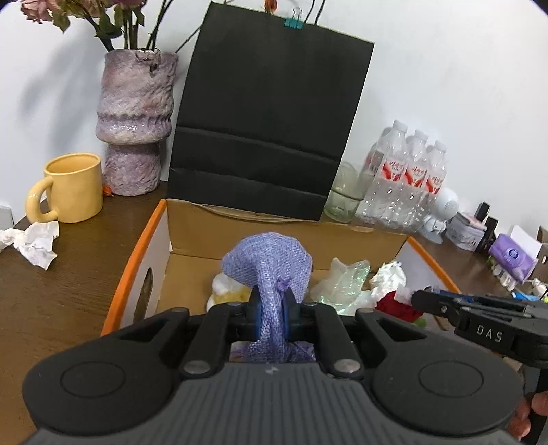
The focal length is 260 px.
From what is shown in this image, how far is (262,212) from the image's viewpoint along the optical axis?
41.1 centimetres

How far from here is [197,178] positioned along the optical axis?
1.218ft

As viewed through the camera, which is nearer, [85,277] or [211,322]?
[211,322]

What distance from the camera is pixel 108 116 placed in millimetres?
296

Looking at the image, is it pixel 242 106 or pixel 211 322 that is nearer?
pixel 211 322

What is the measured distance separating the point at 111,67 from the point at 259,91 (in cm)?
22.7

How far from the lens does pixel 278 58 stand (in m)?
0.303

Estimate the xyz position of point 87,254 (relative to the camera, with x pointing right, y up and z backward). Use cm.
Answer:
(-22.1, -3.0, -24.7)

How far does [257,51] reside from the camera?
0.970ft

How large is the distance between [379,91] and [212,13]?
1.138 feet

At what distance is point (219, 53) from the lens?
0.289 m

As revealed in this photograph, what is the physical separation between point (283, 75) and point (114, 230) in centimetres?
31.6

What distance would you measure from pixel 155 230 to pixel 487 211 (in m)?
0.850

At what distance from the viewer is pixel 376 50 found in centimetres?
38.3

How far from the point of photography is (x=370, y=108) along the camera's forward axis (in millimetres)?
450

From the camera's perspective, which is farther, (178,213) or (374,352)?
(178,213)

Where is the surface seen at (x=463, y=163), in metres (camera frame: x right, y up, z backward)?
(0.506, 0.174, -0.526)

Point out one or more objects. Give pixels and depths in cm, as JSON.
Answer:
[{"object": "orange-rimmed cardboard box", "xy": [144, 260], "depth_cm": 18.5}]
